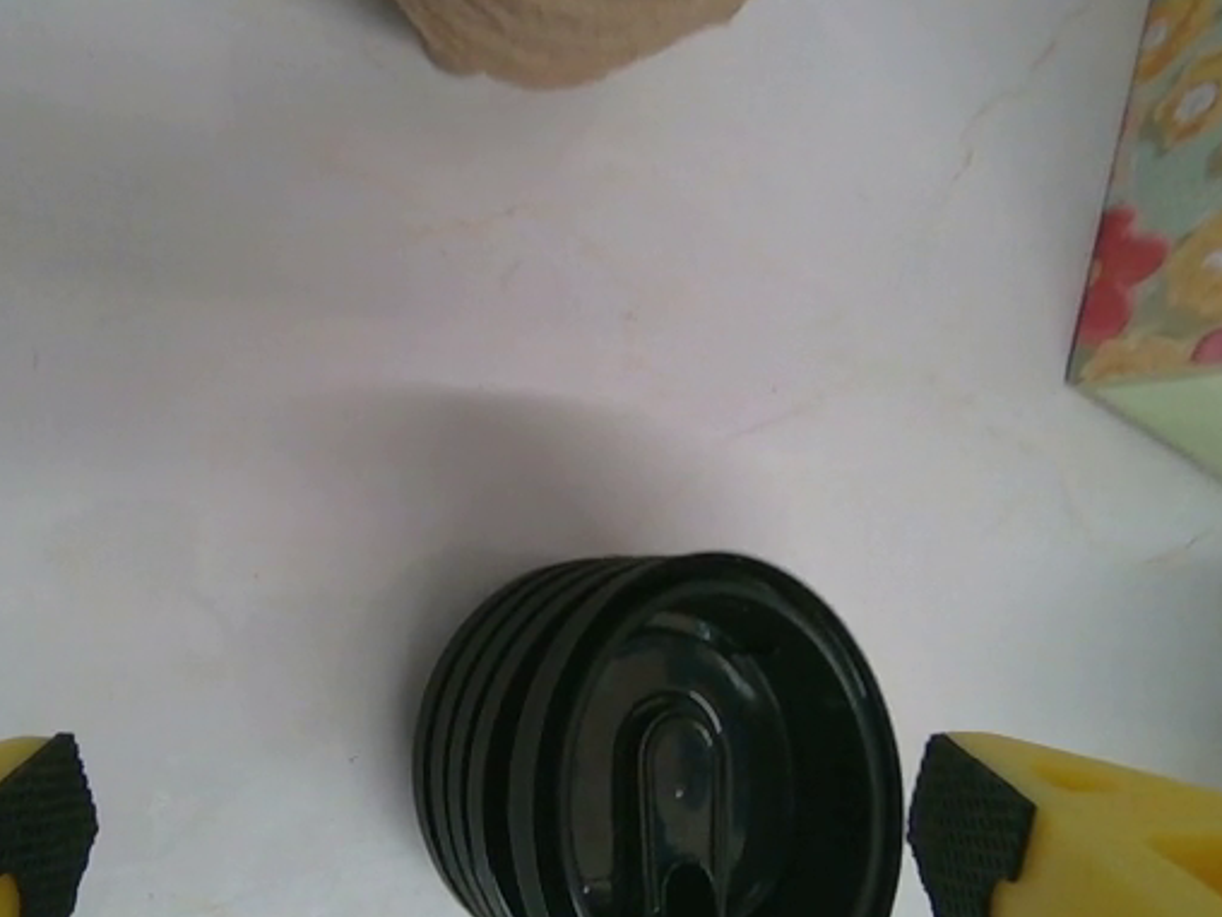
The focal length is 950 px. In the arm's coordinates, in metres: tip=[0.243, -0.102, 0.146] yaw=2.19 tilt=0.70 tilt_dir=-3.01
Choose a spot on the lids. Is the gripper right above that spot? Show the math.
Lids: pixel (672, 805)
Spot straight below the gripper: (281, 669)
Offset right in the image ≈ 0.074 m
Offset up in the image ≈ -0.027 m
Image right, in the arm's axes = (cos(yaw), sin(yaw)) = (cos(2.19), sin(2.19)) = (-0.580, 0.814)
Image up, in the arm's axes = (-sin(yaw), cos(yaw)) = (-0.814, -0.580)
Move = offset right × image right + offset up × image up = 0.074 × (-0.580, 0.814) + (-0.027) × (-0.814, -0.580) = (-0.021, 0.076) m
Goal = tip + move = (0.243, -0.102) + (-0.021, 0.076) = (0.222, -0.026) m
Distance to move = √((-0.021)² + 0.076²) = 0.079 m
Lined up (within 0.02 m)? 0.079 ≥ 0.02, so no
